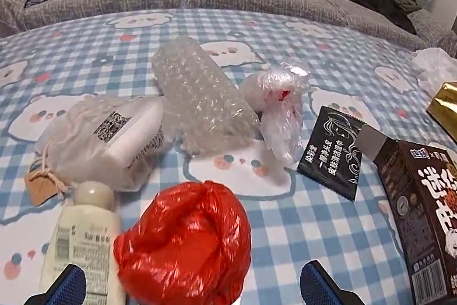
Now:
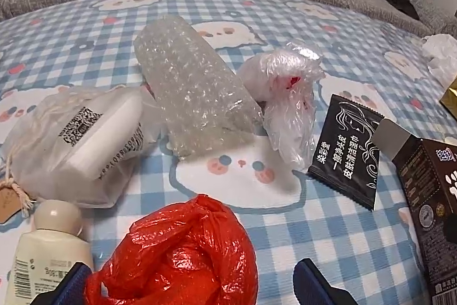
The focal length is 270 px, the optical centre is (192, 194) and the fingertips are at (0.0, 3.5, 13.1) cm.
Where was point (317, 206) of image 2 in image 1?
[304, 195]
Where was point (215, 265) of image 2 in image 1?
[218, 226]
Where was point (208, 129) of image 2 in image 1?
[215, 132]
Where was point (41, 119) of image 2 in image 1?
[75, 120]
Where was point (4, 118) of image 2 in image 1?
[35, 119]
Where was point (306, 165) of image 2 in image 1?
[294, 161]
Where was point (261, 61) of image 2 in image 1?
[258, 77]
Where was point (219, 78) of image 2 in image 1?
[224, 91]
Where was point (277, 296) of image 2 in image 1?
[272, 265]
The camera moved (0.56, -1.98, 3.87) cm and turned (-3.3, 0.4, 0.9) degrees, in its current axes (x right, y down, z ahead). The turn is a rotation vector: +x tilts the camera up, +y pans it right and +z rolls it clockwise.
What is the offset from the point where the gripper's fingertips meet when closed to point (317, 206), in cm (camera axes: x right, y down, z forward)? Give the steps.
In image 1: (304, 195)
Lens distortion: large, but it mostly cancels out here
Corrected for the turn = (304, 195) rotated by (3.3, -0.4, -0.9) degrees = (302, 178)
Parallax in y = 178 - 206 = -28 px
Pixels from centre = 178 - 194 = -16 px
Depth = (focal length · move down - pixels from centre · move ahead) / parallax = (270 · (-1.98) - (-16) · 3.87) / (-28) = (-534.6 - (-61.92)) / (-28) = -472.68 / (-28) = 16.9 cm
Right of the camera ≈ 8.5 cm
Down from the camera ≈ 0.8 cm
From the fingertips = (right, down, depth) - fingertips = (8.5, 0.8, 16.9) - (0.0, 3.5, 13.1) = (8.5, -2.7, 3.8) cm
Would closing now pinch that exact spot? no
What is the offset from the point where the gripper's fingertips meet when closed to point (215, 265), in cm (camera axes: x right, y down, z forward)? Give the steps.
In image 1: (218, 226)
Lens distortion: small
Corrected for the turn = (218, 226) rotated by (3.3, -0.4, -0.9) degrees = (216, 210)
Parallax in y = 210 - 265 = -55 px
Pixels from centre = 210 - 194 = 16 px
Depth = (focal length · move down - pixels from centre · move ahead) / parallax = (270 · (-1.98) - 16 · 3.87) / (-55) = (-534.6 - 61.92) / (-55) = -596.52 / (-55) = 10.8 cm
Right of the camera = (x - centre x) · depth / focal length = (215 - 192) · 10.8 / 270 = 0.9 cm
Down from the camera = (y - centre y) · depth / focal length = (265 - 194) · 10.8 / 270 = 2.8 cm
From the fingertips = (right, down, depth) - fingertips = (0.9, 2.8, 10.8) - (0.0, 3.5, 13.1) = (0.9, -0.7, -2.3) cm
Would closing now pinch that exact spot? maybe
